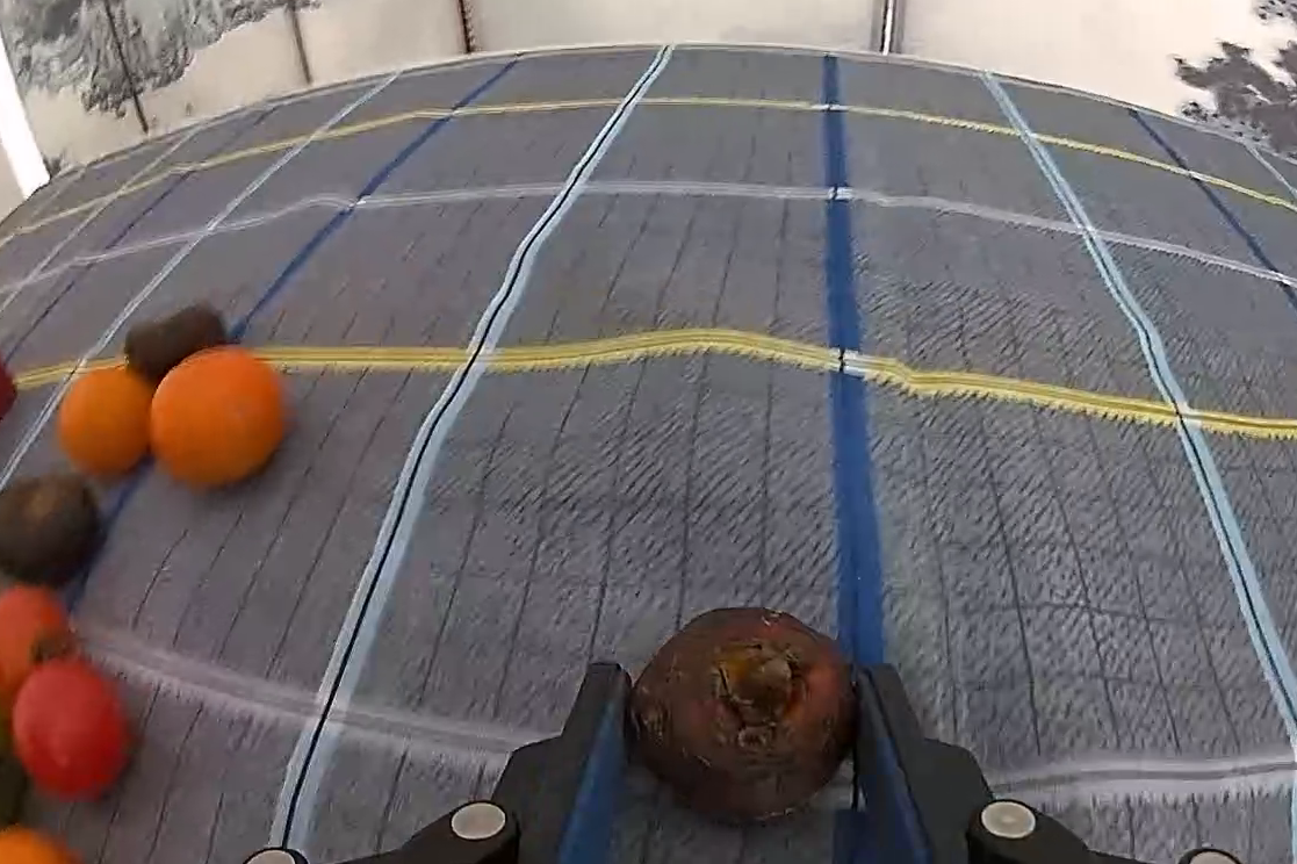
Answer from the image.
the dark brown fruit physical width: 1.4 inches.
